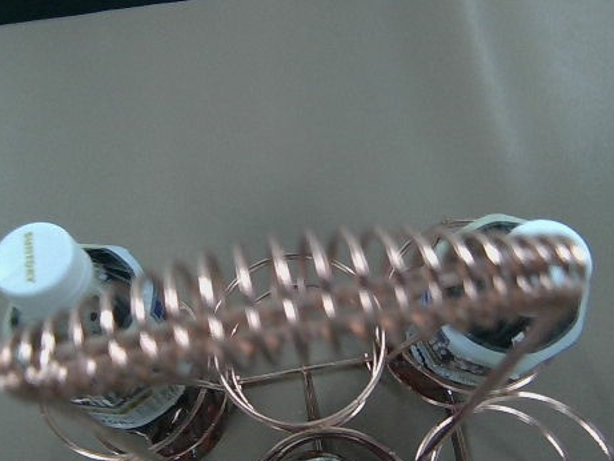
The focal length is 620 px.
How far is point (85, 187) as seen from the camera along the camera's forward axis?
451mm

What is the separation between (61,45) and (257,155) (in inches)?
7.34

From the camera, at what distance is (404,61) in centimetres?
48.7

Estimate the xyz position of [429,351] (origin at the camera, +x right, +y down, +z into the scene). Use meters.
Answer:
(0.058, 0.057, 0.292)

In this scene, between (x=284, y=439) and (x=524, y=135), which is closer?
(x=284, y=439)

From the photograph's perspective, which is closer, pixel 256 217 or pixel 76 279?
pixel 76 279

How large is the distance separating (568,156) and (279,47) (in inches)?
9.10

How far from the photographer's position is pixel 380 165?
45.6 centimetres

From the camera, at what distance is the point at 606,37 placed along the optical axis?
493mm

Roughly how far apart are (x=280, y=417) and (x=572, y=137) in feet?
0.951

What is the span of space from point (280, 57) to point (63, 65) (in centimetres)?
17.1

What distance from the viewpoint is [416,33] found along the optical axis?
49.5cm

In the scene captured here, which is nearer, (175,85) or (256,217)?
(256,217)

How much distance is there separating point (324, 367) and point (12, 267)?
0.243 m

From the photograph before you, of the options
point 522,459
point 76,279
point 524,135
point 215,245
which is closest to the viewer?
point 76,279

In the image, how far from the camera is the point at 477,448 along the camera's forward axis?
1.267 feet

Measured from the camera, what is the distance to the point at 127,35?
497 mm

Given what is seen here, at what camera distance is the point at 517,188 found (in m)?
0.449

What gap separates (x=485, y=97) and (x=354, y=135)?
0.336ft

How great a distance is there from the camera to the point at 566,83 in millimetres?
479

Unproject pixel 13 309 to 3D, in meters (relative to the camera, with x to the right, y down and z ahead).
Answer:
(-0.110, 0.030, 0.228)

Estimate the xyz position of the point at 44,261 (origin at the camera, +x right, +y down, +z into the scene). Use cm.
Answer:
(-8.7, 1.0, 20.2)

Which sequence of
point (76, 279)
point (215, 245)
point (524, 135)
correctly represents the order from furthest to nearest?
point (524, 135) → point (215, 245) → point (76, 279)
